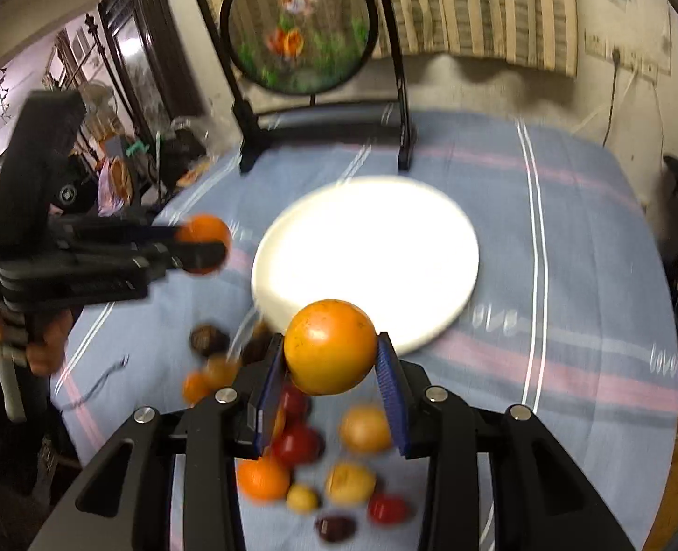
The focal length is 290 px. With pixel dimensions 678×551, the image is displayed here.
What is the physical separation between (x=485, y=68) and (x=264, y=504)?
122.3cm

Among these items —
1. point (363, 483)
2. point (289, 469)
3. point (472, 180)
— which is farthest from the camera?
point (472, 180)

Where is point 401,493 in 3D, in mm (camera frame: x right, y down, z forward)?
(52, 178, 180)

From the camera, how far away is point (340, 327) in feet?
0.34

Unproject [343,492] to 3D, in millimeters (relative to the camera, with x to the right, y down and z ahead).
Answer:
(4, 161, 168)

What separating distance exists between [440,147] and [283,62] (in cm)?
32.9

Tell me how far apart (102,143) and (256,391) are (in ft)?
10.90

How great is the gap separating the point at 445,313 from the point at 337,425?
141mm

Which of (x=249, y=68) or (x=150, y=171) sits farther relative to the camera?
(x=150, y=171)

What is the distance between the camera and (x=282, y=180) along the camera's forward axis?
0.50 m

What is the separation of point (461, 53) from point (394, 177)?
0.67 metres

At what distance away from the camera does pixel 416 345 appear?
234 millimetres

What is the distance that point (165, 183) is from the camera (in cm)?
171.8

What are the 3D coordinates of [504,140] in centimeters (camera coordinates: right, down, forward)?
(30.9, -24.8, 42.6)

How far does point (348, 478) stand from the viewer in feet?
0.58

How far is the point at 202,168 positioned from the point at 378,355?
58.88 inches

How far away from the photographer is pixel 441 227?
0.33 meters

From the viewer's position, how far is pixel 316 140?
0.53 m

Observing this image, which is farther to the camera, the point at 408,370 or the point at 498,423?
the point at 408,370

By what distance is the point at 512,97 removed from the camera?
75.2cm

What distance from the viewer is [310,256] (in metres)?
0.36

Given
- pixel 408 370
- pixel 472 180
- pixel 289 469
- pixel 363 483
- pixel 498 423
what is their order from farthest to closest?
pixel 472 180
pixel 289 469
pixel 363 483
pixel 408 370
pixel 498 423

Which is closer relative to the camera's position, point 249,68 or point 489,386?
point 489,386
